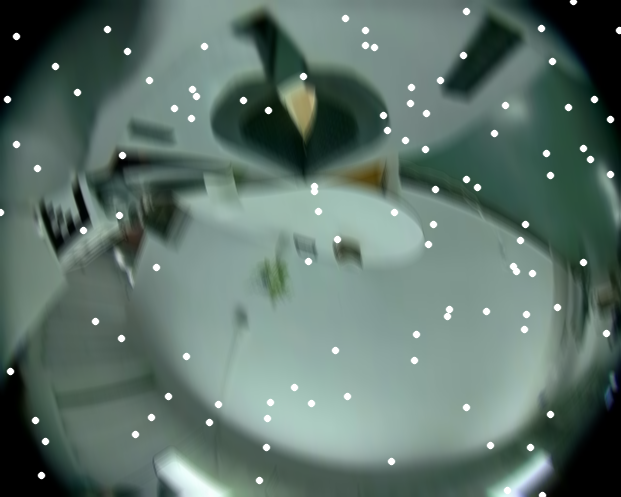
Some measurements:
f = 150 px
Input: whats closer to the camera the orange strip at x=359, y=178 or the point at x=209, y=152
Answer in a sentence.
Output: Weighing the orange strip at x=359, y=178 against the point at x=209, y=152 for camera distance, the nearer is the point at x=209, y=152.
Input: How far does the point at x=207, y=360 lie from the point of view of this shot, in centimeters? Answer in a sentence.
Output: In camera coordinates, the point at x=207, y=360 has a depth of 78.6 cm.
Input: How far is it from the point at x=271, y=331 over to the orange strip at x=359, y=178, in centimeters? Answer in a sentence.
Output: The distance separating the point at x=271, y=331 and the orange strip at x=359, y=178 is roughly 88.2 cm.
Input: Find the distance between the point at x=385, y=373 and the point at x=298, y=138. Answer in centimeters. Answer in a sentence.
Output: The actual distance between the point at x=385, y=373 and the point at x=298, y=138 is close to 101.3 cm.
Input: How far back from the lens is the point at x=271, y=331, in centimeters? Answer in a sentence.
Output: From the viewpoint of this photo, the point at x=271, y=331 is 78.4 cm away.
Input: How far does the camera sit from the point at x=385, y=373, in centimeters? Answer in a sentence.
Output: In camera coordinates, the point at x=385, y=373 has a depth of 60.4 cm.
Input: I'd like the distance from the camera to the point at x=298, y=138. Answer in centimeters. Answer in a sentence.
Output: The distance between the lens and the point at x=298, y=138 is 9.4 cm.
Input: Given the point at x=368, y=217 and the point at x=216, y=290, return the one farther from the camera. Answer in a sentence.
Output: Out of the point at x=368, y=217 and the point at x=216, y=290, the one further from the camera is the point at x=216, y=290.
